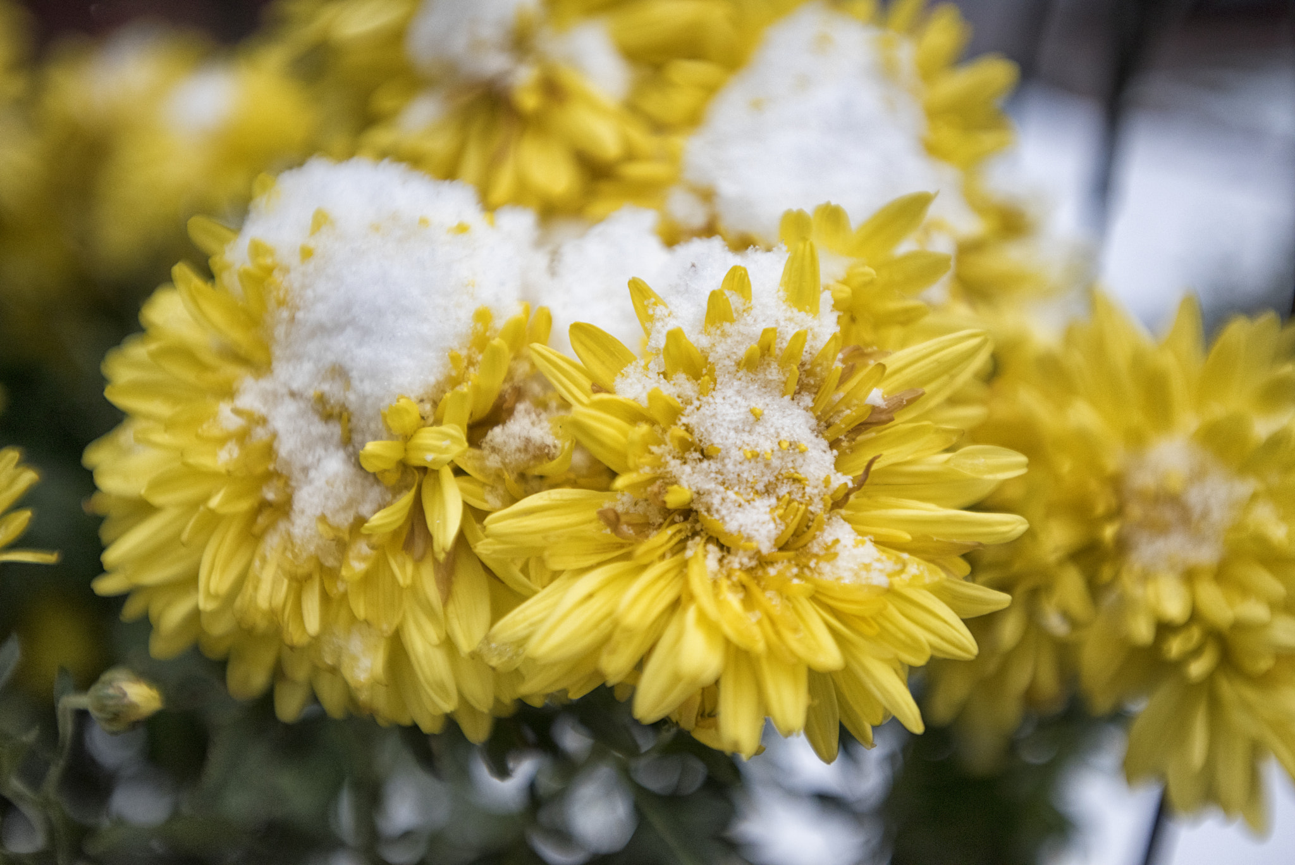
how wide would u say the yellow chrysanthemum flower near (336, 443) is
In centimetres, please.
about 5.8 cm

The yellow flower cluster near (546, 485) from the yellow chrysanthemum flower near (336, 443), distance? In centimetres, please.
about 2.3 cm

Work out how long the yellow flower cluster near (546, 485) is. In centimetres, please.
about 9.2 cm

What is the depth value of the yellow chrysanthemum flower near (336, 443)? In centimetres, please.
about 11.3 cm

